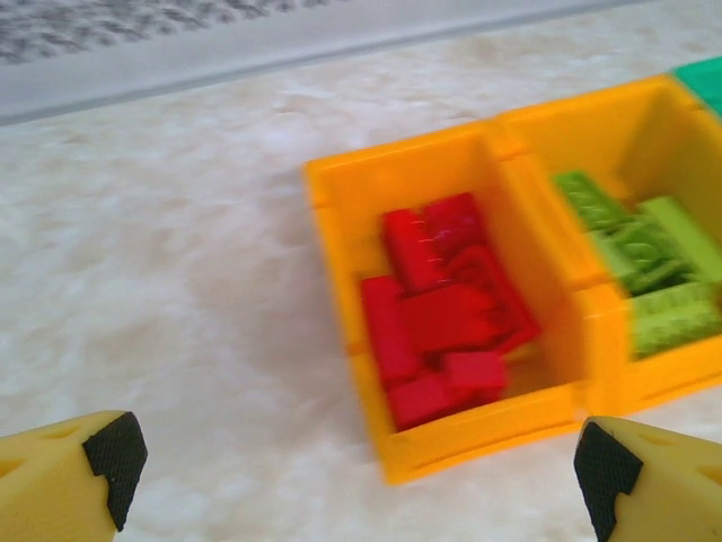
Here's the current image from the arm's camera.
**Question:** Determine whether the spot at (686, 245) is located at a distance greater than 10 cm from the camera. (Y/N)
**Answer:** Y

